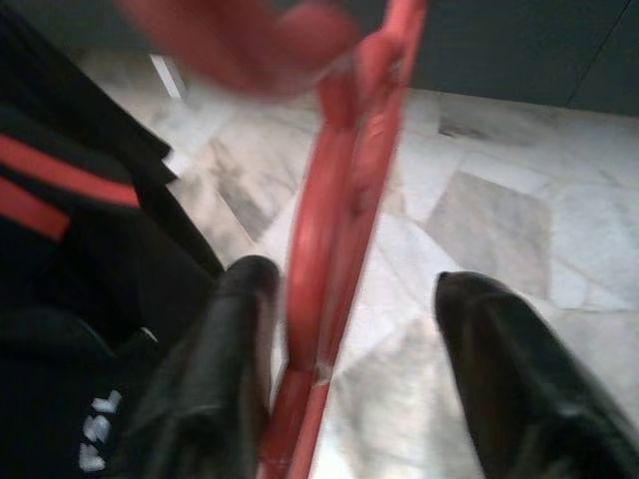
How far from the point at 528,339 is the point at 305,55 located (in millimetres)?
57

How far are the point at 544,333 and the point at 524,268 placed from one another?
34.26 inches

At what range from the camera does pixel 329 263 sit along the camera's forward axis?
83 millimetres

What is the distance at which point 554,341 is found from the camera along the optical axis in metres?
0.07

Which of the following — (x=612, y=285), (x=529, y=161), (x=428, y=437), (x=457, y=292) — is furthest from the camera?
(x=529, y=161)

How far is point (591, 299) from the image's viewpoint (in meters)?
0.81

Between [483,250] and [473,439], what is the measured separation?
2.801 ft

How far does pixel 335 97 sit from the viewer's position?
7.7cm

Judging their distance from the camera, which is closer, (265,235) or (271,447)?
(271,447)

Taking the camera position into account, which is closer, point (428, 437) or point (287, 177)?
point (428, 437)

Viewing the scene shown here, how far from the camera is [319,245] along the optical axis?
8.1 cm

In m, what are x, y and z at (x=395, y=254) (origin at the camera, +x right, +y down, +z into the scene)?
(0.159, 0.037, 0.881)

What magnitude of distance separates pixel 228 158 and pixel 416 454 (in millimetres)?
786

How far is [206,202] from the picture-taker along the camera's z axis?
0.99 m

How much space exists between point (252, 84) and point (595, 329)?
0.93 metres

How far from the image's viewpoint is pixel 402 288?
84.2 centimetres

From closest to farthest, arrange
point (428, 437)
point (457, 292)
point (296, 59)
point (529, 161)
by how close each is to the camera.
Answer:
point (296, 59)
point (457, 292)
point (428, 437)
point (529, 161)

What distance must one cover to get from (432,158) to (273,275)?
0.96 m

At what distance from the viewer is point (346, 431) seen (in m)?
0.72

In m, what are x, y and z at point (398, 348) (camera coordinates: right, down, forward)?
(0.148, 0.214, 0.785)

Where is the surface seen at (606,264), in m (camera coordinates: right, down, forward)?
(0.591, 0.057, 0.842)

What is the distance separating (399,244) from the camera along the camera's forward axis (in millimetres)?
891

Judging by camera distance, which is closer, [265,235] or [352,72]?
[352,72]
